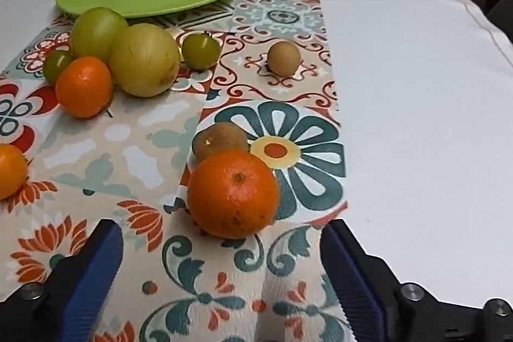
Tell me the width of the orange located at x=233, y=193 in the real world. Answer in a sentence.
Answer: The breadth of the orange located at x=233, y=193 is about 4.0 cm.
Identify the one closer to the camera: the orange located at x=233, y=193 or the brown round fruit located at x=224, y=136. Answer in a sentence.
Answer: Depth-wise, of the orange located at x=233, y=193 and the brown round fruit located at x=224, y=136, the nearer is the orange.
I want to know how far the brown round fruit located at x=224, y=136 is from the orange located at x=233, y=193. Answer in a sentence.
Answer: From the brown round fruit located at x=224, y=136 to the orange located at x=233, y=193 it is 4.1 cm.
